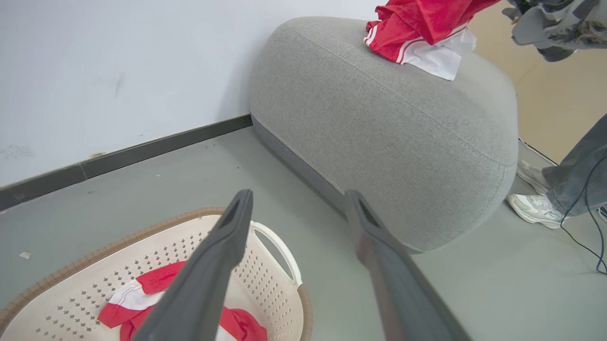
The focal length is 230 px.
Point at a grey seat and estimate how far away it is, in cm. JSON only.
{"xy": [395, 133], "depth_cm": 39.1}
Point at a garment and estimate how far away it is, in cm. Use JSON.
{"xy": [129, 306], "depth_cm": 31.8}
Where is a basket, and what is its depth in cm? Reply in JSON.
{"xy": [51, 314], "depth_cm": 23.7}
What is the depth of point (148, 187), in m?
0.505
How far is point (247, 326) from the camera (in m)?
0.340
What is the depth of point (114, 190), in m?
0.477
